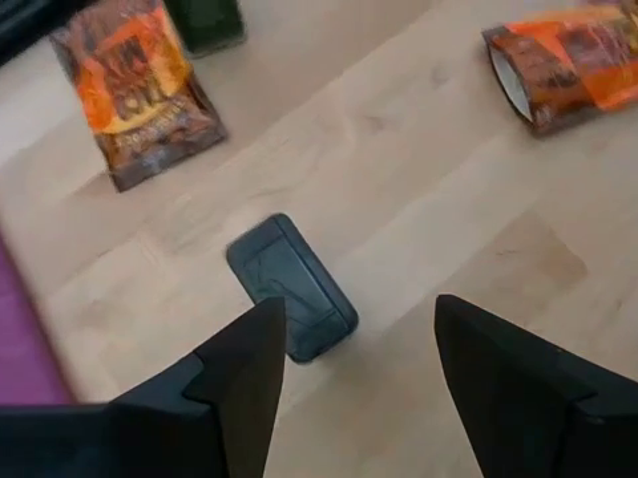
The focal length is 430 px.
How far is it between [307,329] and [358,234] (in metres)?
0.103

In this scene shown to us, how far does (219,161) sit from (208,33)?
0.263ft

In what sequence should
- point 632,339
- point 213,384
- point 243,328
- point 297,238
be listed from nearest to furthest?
1. point 213,384
2. point 243,328
3. point 297,238
4. point 632,339

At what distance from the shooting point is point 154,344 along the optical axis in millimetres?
249

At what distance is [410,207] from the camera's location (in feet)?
0.853

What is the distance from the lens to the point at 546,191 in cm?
25.8

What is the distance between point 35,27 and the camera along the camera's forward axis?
29.4cm

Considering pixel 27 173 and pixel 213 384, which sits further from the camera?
pixel 27 173

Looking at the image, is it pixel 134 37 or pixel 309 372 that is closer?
pixel 309 372

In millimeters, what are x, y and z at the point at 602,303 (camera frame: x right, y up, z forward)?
(160, -36, 242)

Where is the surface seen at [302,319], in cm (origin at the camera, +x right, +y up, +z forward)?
(-0.7, -3.1, 16.7)

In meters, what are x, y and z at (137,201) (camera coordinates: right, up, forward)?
(-0.114, 0.024, 0.270)

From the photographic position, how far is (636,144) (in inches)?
10.31

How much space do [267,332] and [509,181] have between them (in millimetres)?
223

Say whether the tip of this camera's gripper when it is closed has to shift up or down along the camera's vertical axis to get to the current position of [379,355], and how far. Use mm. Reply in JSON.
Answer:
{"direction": "down", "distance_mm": 45}

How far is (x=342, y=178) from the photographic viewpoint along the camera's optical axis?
0.266 m

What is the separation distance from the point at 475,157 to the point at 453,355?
20.1 cm

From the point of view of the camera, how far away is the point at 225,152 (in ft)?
0.899

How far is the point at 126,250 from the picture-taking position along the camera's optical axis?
0.263m

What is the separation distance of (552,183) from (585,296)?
2.70 inches

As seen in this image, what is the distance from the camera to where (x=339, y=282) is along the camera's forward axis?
0.252 m

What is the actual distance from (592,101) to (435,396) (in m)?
0.197

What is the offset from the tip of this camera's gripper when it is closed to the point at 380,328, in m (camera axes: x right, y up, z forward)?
(0.026, -0.031, 0.136)

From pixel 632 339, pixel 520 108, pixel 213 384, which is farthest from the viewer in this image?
pixel 520 108

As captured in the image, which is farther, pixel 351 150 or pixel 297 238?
pixel 351 150

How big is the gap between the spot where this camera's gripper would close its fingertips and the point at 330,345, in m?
0.060

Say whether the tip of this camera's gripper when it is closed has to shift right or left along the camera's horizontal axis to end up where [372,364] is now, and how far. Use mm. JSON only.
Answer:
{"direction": "right", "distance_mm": 21}
